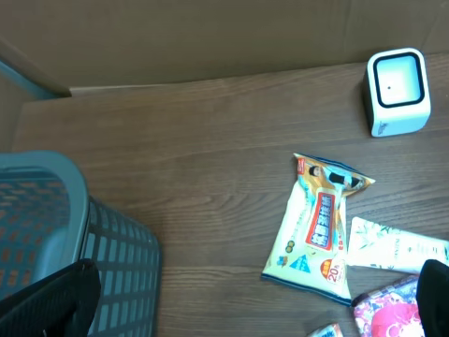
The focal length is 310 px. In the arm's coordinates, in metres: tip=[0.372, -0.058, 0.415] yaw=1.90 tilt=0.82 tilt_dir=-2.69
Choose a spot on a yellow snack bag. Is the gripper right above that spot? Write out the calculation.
Yellow snack bag: at (306, 258)
Where the gripper would land: (286, 280)
Gap right in the image ≈ 0.032 m
Gap up in the image ≈ 0.031 m
Image right, in the arm's axes = (cos(yaw), sin(yaw)) = (cos(1.90), sin(1.90)) = (-0.323, 0.946)
Image up, in the arm's axes = (-sin(yaw), cos(yaw)) = (-0.946, -0.323)
Move = gap right × image right + gap up × image up = 0.032 × (-0.323, 0.946) + 0.031 × (-0.946, -0.323) = (-0.040, 0.020) m
Target = tip + move = (0.372, -0.058) + (-0.040, 0.020) = (0.332, -0.038) m
Distance to move = √((-0.040)² + 0.020²) = 0.045 m
Lined up (within 0.02 m)? 0.045 ≥ 0.02, so no
